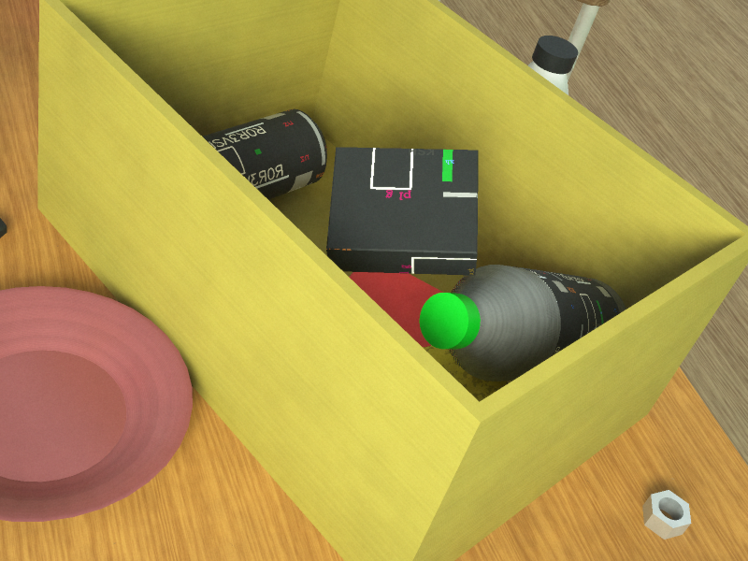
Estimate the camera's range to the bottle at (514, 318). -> 549 millimetres.
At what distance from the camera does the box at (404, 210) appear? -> 566 millimetres.
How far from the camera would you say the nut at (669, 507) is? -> 650 millimetres.
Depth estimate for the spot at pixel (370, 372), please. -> 491 millimetres.
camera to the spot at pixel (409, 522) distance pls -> 511 millimetres.
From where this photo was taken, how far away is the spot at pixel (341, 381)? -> 512 millimetres.
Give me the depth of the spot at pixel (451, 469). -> 471 millimetres.
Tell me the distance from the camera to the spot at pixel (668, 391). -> 737 millimetres.
